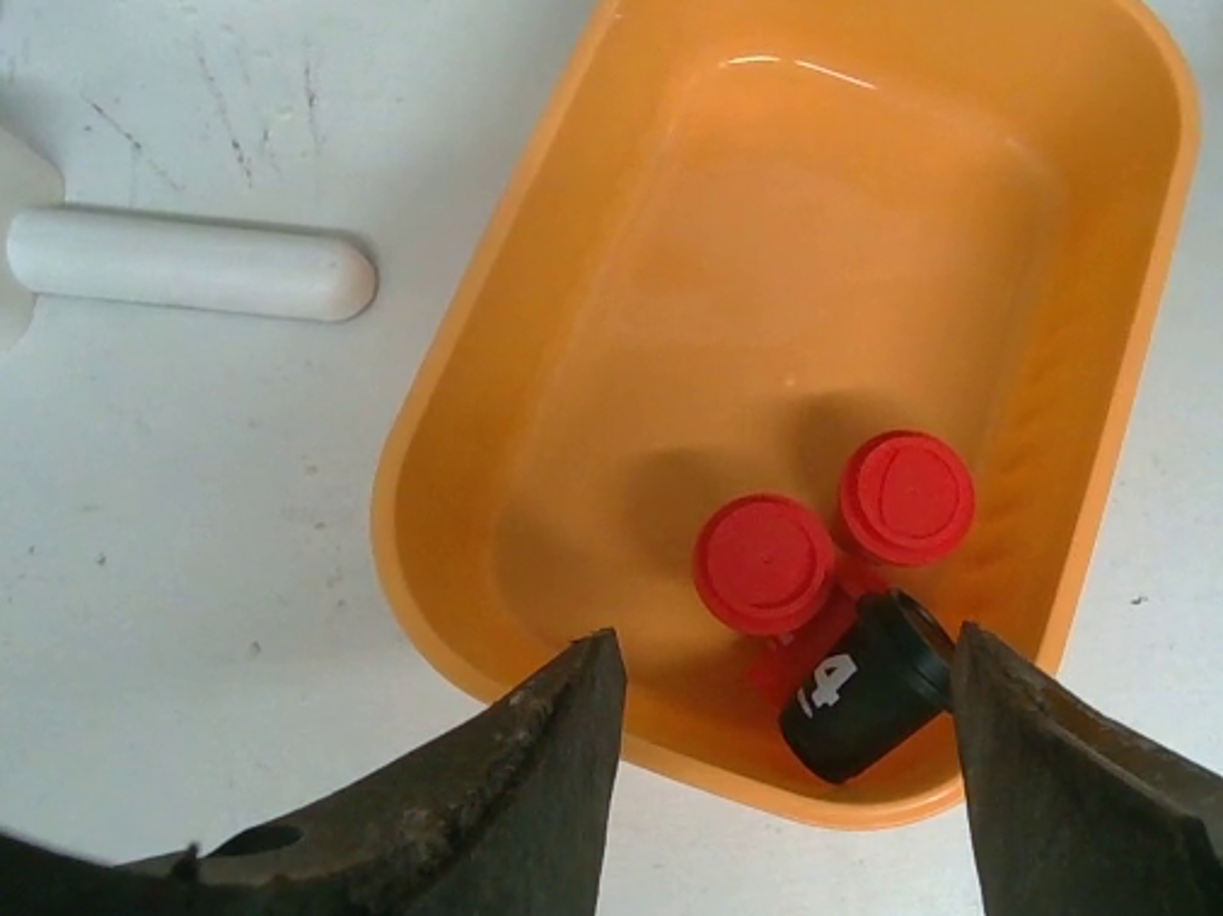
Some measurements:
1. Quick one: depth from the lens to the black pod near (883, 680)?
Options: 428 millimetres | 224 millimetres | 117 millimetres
224 millimetres
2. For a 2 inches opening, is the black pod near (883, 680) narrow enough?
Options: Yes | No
Yes
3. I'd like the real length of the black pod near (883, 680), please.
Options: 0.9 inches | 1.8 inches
1.8 inches
